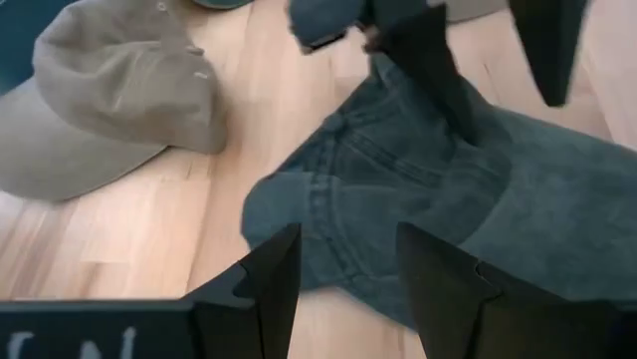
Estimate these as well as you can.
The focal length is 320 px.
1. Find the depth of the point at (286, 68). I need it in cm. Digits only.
28.8
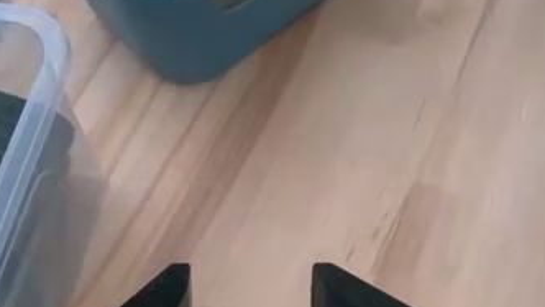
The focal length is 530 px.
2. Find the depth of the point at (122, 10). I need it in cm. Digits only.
33.7
